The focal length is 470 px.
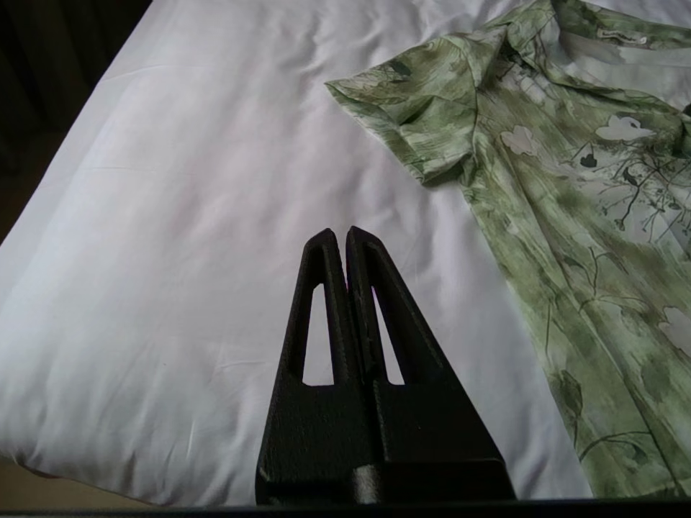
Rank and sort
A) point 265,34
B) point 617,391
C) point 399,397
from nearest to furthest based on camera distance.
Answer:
point 399,397, point 617,391, point 265,34

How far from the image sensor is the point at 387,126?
463mm

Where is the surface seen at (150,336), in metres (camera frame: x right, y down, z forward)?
(-0.124, 0.049, 0.282)

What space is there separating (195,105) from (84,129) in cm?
10.1

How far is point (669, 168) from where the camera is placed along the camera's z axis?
1.510 ft

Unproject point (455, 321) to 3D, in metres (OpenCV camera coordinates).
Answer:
(0.078, 0.045, 0.341)

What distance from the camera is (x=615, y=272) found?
372 millimetres

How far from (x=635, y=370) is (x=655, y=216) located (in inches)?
6.10

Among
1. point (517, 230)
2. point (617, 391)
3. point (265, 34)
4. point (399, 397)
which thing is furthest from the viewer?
point (265, 34)

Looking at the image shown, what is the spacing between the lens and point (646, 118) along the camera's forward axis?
50.7 centimetres

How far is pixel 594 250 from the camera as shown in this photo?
1.262 ft

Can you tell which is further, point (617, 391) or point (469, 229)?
point (469, 229)

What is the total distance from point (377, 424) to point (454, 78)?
494mm

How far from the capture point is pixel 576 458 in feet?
1.00

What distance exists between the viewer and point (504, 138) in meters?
0.46

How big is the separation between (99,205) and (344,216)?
190 millimetres

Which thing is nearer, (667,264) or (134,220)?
(134,220)

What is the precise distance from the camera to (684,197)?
1.406 feet

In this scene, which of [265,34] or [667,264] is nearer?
[667,264]

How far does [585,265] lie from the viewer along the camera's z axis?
1.220 feet

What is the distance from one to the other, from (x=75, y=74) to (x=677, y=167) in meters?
1.41

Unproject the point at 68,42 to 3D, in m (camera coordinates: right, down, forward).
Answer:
(-0.758, -0.591, 1.202)

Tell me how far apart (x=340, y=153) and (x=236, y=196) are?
0.368 feet
